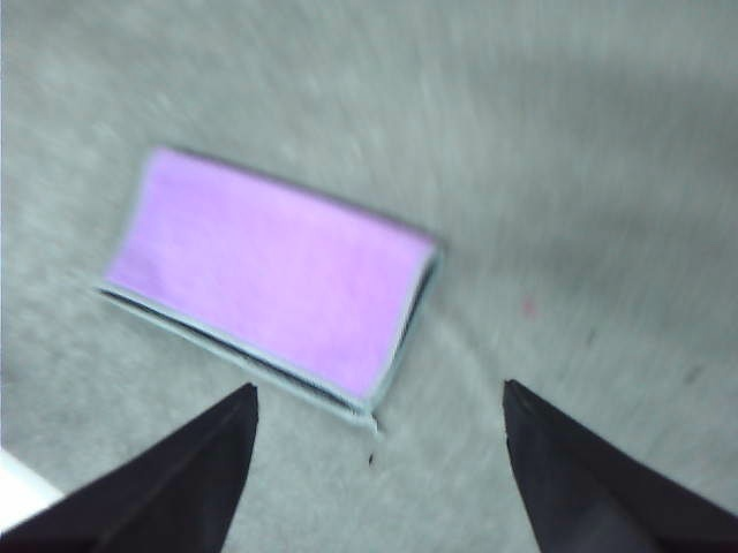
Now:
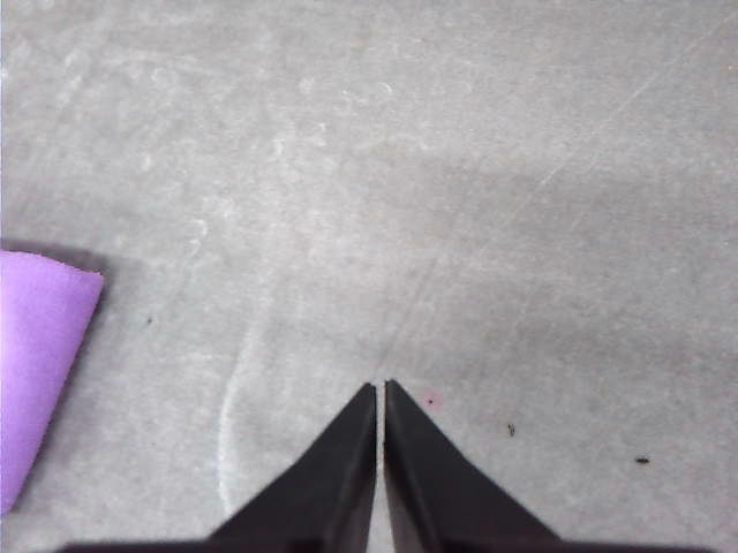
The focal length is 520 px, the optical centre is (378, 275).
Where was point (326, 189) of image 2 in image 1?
[462, 125]
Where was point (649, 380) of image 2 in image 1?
[712, 321]
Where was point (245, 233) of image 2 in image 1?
[389, 156]
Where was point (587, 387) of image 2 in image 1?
[659, 319]
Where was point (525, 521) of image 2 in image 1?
on the gripper
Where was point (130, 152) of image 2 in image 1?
[297, 73]
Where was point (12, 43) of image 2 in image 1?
out of view
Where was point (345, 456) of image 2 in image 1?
on the gripper
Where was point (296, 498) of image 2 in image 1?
on the gripper
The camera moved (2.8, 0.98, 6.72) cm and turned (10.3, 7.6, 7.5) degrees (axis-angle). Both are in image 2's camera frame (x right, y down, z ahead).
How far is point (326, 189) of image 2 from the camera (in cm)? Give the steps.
Match in image 1: (462, 125)
Lens distortion: small
Corrected for the turn = (462, 125) rotated by (-10.3, -7.6, -7.5) degrees = (377, 218)
Parallax in x = 377 - 326 = 51 px
Pixels from centre = 377 - 378 = -1 px
Depth = (focal length * move right - pixels from centre * move ahead) / parallax = (520 * 2.8 - (-1) * 6.72) / 51 = (1456 - (-6.72)) / 51 = 1462.72 / 51 = 28.7 cm
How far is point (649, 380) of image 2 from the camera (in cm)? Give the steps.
Match in image 1: (712, 321)
Lens distortion: small
Corrected for the turn = (712, 321) rotated by (-10.3, -7.6, -7.5) degrees = (637, 372)
Parallax in x = 637 - 649 = -12 px
Pixels from centre = 637 - 378 = 259 px
Depth = (focal length * move right - pixels from centre * move ahead) / parallax = (520 * 2.8 - 259 * 6.72) / (-12) = (1456 - 1740.48) / (-12) = -284.48 / (-12) = 23.7 cm
